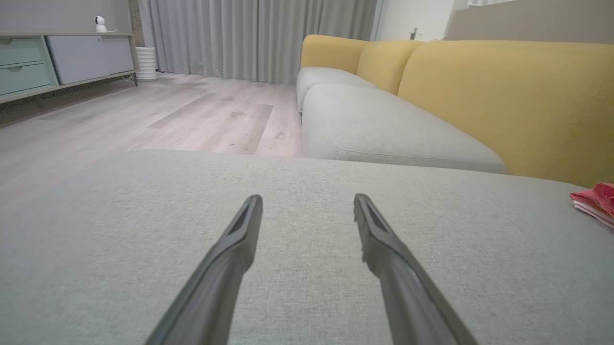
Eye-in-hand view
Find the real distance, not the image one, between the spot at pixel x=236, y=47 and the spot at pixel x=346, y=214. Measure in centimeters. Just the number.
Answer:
368.7
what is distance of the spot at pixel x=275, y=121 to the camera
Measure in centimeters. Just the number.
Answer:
181.6
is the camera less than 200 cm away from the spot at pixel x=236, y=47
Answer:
No.
